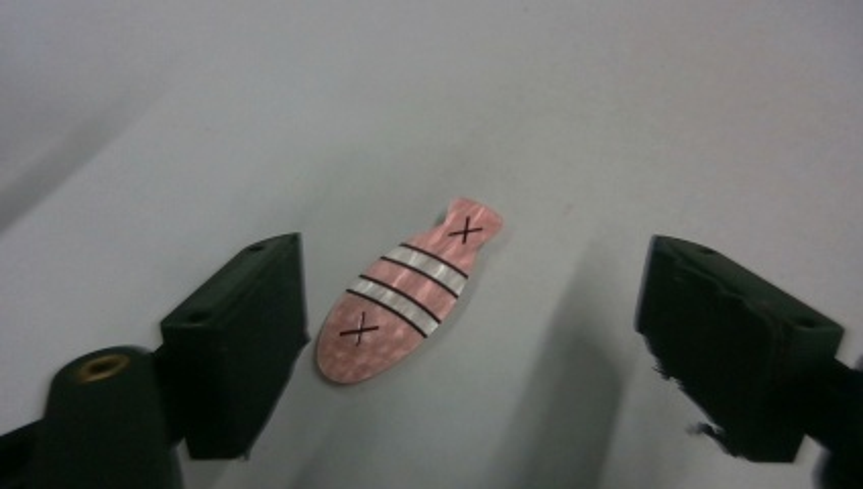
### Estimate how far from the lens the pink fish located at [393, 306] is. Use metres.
0.111 m.

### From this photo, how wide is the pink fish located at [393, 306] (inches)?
0.9 in.

